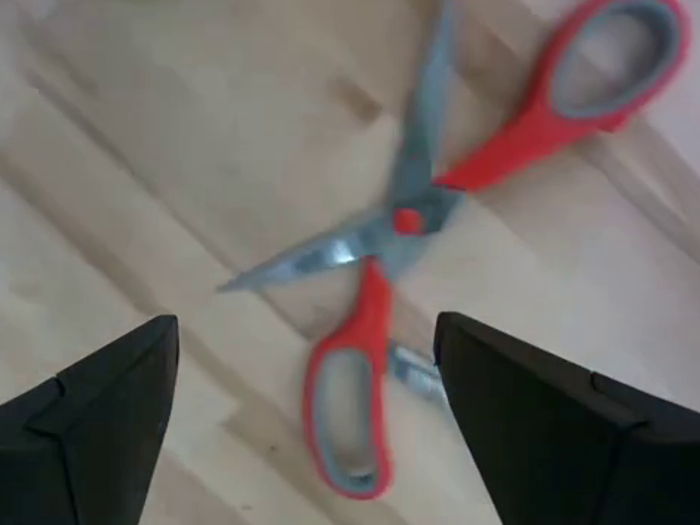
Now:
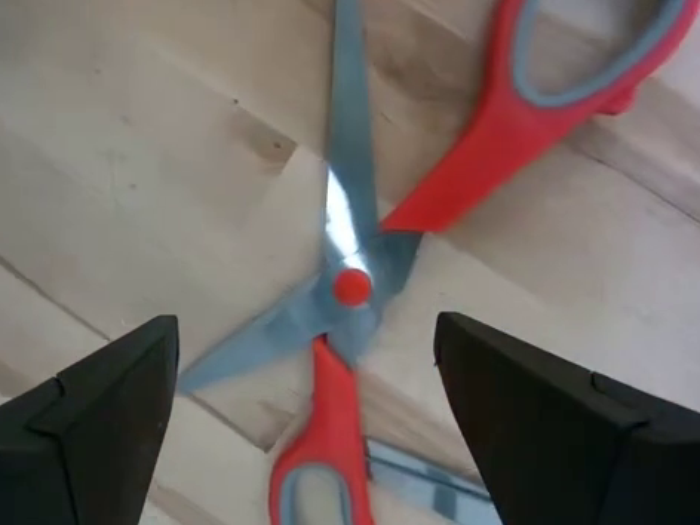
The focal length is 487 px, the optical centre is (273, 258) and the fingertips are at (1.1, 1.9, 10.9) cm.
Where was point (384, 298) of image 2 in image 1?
[426, 236]
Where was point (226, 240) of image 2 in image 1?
[313, 174]
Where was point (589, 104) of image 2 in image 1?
[594, 122]
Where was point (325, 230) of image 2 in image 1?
[392, 178]
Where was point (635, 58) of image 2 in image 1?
[632, 96]
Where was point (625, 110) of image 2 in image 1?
[617, 131]
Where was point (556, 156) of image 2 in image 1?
[565, 155]
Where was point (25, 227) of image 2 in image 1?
[148, 135]
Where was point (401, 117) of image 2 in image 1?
[467, 106]
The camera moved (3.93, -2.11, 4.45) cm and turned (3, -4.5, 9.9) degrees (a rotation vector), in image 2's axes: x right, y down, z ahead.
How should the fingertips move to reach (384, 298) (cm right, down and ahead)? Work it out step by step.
In image 1: (426, 236)
Lens distortion: small
Without the rotation = (426, 236) rotated by (-3, 4.5, -9.9) degrees = (464, 231)
Parallax in x = 464 - 384 = 80 px
Pixels from centre = 464 - 273 = 191 px
Depth = (focal length * move right - pixels from centre * move ahead) / parallax = (487 * 3.93 - 191 * 4.45) / 80 = (1913.91 - 849.95) / 80 = 1063.96 / 80 = 13.3 cm
Right of the camera = (x - centre x) * depth / focal length = (384 - 273) * 13.3 / 487 = 3.0 cm
Down from the camera = (y - centre y) * depth / focal length = (298 - 258) * 13.3 / 487 = 1.1 cm
Offset = (right, down, depth) - fingertips = (3.0, 1.1, 13.3) - (1.1, 1.9, 10.9) = (1.9, -0.8, 2.4) cm
Would the fingertips close on that exact spot? no
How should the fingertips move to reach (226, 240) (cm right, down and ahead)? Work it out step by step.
In image 1: (313, 174)
Lens distortion: small
Without the rotation = (313, 174) rotated by (-3, 4.5, -9.9) degrees = (338, 190)
Parallax in x = 338 - 226 = 112 px
Pixels from centre = 338 - 273 = 65 px
Depth = (focal length * move right - pixels from centre * move ahead) / parallax = (487 * 3.93 - 65 * 4.45) / 112 = (1913.91 - 289.25) / 112 = 1624.66 / 112 = 14.5 cm
Right of the camera = (x - centre x) * depth / focal length = (226 - 273) * 14.5 / 487 = -1.4 cm
Down from the camera = (y - centre y) * depth / focal length = (240 - 258) * 14.5 / 487 = -0.5 cm
Offset = (right, down, depth) - fingertips = (-1.4, -0.5, 14.5) - (1.1, 1.9, 10.9) = (-2.5, -2.4, 3.6) cm
Would the fingertips close on that exact spot? no
